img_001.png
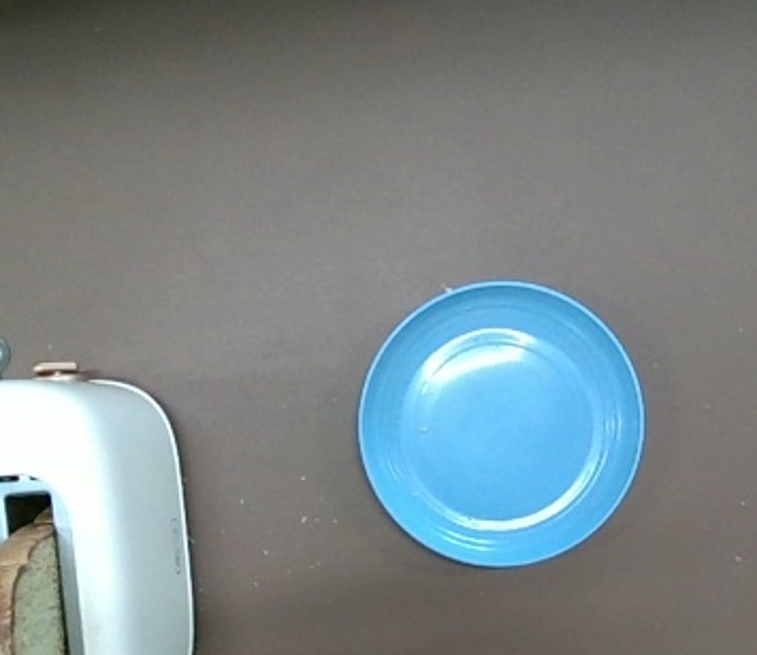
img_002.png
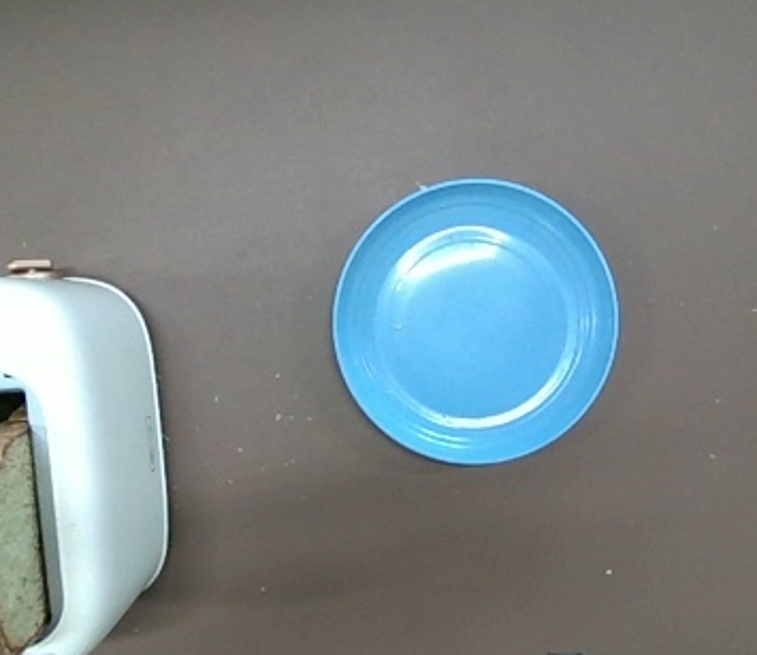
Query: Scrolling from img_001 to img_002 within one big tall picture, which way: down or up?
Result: down
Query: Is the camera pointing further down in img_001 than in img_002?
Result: no
